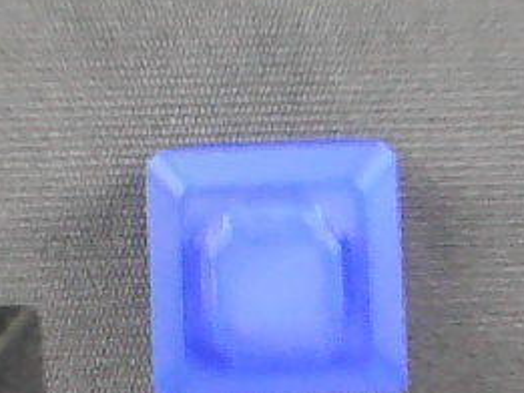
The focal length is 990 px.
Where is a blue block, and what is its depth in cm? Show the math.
Location: (278, 257)
Endpoints: (151, 278), (402, 266)
Apparent size = √((402 − 151)² + (278 − 266)²) = 251 px
Actual size ≈ 4.4 cm
Distance from the camera = focal length × actual size ÷ apparent size = 990 × 4.4 ÷ 251 = 17.4 cm
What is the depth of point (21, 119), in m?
0.247
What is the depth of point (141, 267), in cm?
24.8
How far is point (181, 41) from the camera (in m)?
0.250
